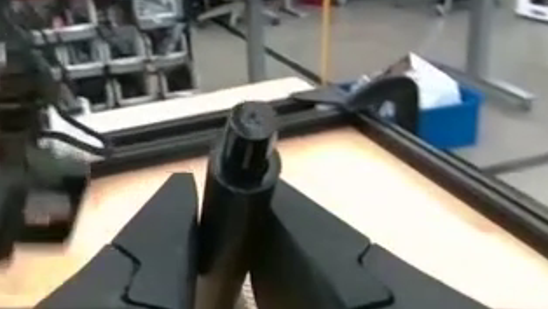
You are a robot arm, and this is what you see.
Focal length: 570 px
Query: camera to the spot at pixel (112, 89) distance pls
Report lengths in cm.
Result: The spot at pixel (112, 89) sits about 212.1cm away.
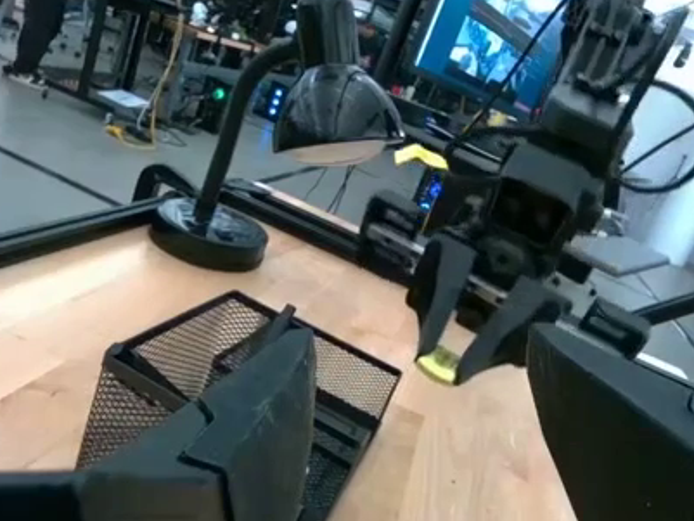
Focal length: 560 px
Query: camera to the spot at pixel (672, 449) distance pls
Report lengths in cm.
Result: The spot at pixel (672, 449) sits about 6.2cm away.
